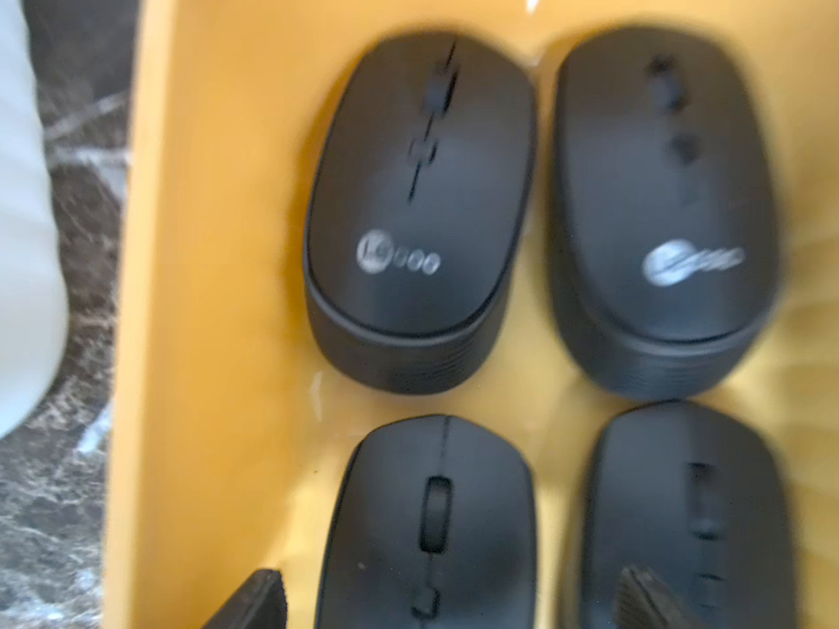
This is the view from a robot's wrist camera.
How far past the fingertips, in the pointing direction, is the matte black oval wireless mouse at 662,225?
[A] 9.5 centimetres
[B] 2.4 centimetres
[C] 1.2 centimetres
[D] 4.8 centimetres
[D] 4.8 centimetres
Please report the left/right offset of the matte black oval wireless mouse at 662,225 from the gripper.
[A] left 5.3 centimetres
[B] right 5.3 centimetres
[B] right 5.3 centimetres
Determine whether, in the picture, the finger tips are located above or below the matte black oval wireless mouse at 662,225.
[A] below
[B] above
[A] below
